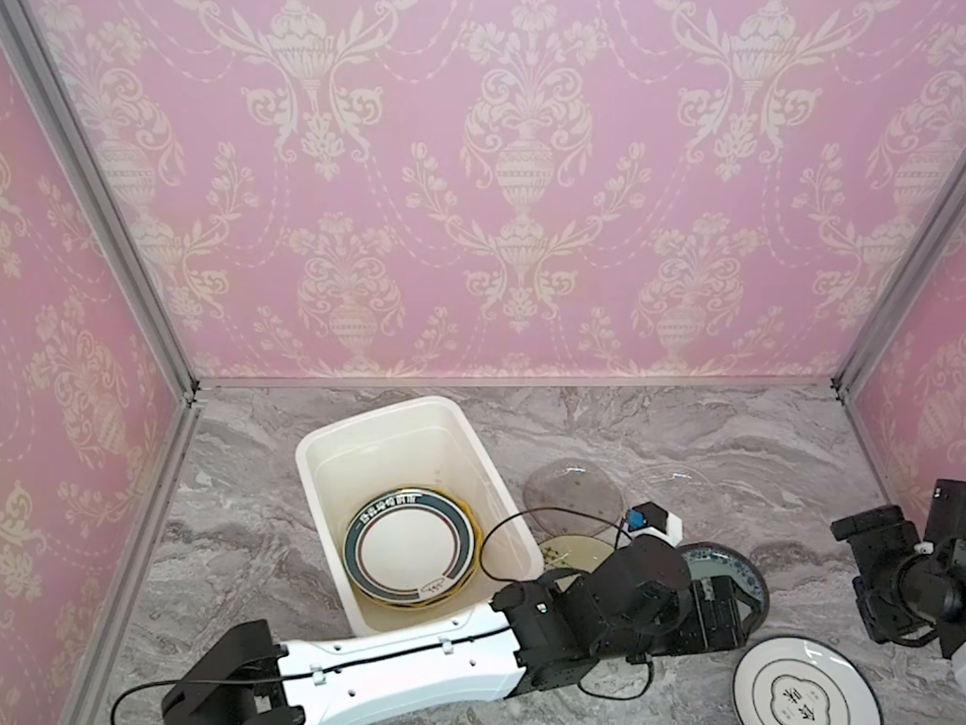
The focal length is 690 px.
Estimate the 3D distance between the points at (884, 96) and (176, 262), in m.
1.023
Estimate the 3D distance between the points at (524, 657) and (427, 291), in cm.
73.4
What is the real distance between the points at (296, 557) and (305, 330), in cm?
40.3
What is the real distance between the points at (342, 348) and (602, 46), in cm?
62.7
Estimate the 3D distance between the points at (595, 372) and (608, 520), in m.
0.625
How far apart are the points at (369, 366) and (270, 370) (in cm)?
18.4
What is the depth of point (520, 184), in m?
0.983
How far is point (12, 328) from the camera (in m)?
0.817
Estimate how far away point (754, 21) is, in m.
0.820
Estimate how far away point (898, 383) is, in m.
1.146
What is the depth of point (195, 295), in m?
1.131
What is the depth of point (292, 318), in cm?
117.0
